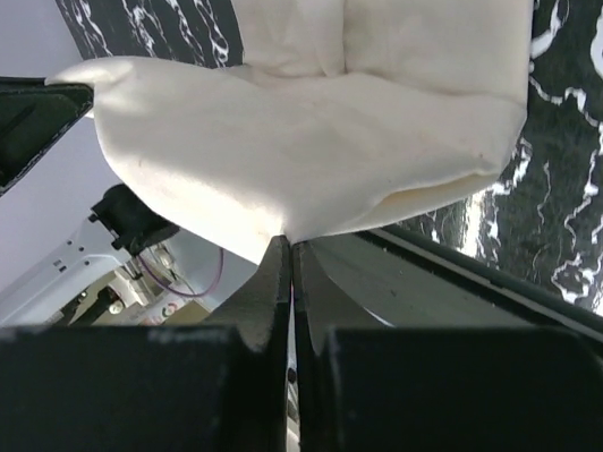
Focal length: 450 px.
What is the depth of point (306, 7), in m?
0.31
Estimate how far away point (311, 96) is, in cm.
29.9
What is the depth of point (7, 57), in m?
0.67
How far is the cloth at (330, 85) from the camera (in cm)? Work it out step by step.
Actual span ≈ 25.3 cm
Edges: (93, 85), (526, 85)
Span in the image = 526 - 93 = 433 px
Depth = focal length × actual span / span in the image = 450 × 25.3 / 433 = 26.3 cm
